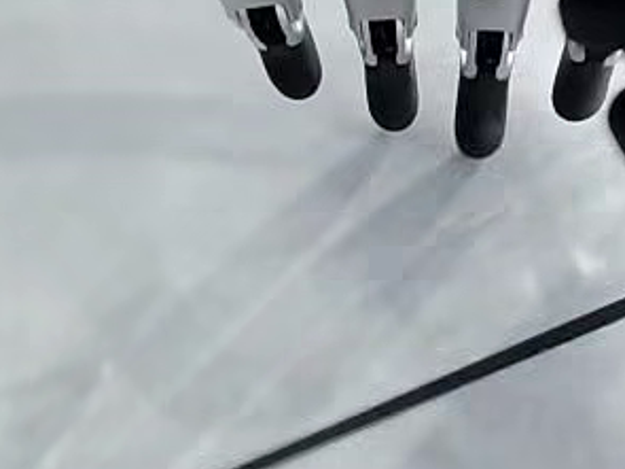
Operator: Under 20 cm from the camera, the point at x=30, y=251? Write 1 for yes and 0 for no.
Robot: 0
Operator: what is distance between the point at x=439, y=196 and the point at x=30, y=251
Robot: 13.6 cm
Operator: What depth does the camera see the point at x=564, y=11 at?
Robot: 6.7 cm
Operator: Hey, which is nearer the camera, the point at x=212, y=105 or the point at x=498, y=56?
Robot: The point at x=498, y=56
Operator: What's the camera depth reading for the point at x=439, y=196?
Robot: 21.2 cm
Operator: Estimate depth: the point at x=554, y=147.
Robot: 20.2 cm
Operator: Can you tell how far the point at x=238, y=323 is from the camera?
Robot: 23.1 cm
